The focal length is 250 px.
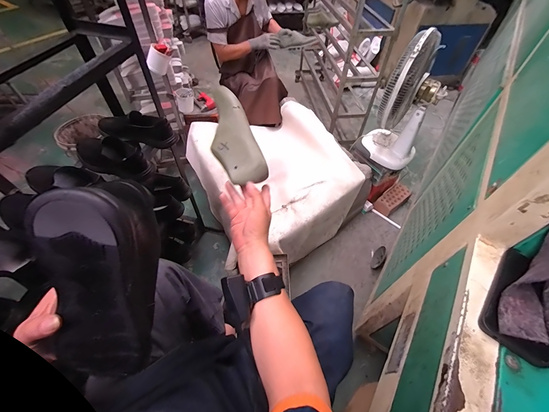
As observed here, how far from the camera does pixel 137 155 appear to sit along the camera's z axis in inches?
28.65

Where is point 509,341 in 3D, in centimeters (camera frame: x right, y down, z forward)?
(30.9, 17.8, 32.5)

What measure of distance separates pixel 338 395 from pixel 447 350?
0.944m

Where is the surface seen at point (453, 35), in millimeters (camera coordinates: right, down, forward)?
(1456, -1387, 2011)

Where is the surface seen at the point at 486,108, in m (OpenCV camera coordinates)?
(0.760, -0.347, 0.886)

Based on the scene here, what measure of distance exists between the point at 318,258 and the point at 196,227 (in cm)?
70.1

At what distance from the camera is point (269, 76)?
163.0cm

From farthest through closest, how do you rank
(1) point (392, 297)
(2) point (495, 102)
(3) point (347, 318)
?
(2) point (495, 102)
(1) point (392, 297)
(3) point (347, 318)

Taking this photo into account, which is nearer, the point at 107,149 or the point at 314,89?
the point at 107,149

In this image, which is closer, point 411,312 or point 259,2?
point 411,312

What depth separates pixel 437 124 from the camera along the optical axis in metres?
2.024

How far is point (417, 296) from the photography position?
55.4cm

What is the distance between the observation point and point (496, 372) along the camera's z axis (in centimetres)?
31.3

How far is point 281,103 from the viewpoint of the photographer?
1.760m

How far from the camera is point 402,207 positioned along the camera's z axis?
5.205 feet

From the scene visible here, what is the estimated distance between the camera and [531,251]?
0.390m

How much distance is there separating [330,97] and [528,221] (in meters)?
2.300

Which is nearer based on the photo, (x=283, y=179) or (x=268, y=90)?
(x=283, y=179)

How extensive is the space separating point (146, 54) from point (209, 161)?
53.8cm

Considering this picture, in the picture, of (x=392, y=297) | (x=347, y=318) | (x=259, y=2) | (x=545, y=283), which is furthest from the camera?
(x=259, y=2)

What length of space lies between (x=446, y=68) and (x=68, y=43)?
2628mm

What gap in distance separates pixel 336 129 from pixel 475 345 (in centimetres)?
182.8

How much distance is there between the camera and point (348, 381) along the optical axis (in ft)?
3.500
